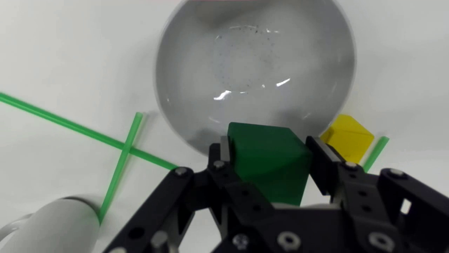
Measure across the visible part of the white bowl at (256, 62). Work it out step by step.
Real size: about 15.9 cm
Edge pixels: (155, 77), (352, 75)
Size in pixels = sqrt((352 - 155)^2 + (77 - 75)^2) = 197 px
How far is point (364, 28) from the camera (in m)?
0.250
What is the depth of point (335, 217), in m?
0.089
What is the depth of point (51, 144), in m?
0.293
